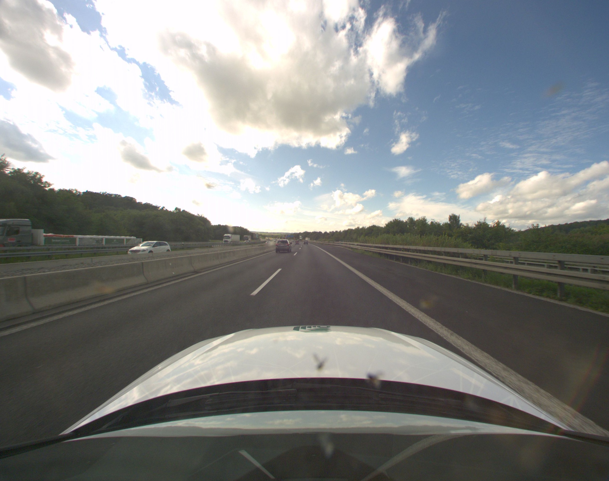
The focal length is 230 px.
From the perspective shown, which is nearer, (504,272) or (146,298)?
(146,298)

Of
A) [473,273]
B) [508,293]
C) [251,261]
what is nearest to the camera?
[508,293]

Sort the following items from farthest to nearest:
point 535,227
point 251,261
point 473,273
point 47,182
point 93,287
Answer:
1. point 47,182
2. point 535,227
3. point 251,261
4. point 473,273
5. point 93,287

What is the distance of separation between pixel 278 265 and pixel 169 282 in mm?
6613

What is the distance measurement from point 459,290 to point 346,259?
37.2ft

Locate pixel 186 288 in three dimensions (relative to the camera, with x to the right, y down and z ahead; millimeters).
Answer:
(-4114, 1618, 7642)

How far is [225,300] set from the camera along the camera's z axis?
5915mm

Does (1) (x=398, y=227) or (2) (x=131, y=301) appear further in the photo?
(1) (x=398, y=227)

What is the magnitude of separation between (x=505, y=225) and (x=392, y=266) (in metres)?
30.8

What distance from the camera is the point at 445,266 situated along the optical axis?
11456mm

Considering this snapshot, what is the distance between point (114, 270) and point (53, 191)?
159 ft

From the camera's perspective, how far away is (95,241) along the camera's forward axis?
28.0 metres

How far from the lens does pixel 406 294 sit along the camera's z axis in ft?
20.6

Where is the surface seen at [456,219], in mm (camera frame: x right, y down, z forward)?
(45709, -5947, 70512)

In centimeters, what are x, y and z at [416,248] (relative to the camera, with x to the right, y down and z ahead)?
(676, 56, 1424)

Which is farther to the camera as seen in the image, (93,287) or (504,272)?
(504,272)

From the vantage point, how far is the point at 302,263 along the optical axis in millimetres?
15352

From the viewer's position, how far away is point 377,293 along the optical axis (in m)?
6.47

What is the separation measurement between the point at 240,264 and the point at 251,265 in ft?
3.37

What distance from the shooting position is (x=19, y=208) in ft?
103

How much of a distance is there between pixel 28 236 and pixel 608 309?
36653 millimetres

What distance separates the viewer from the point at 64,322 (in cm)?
447

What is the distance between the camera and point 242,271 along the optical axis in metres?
11.5
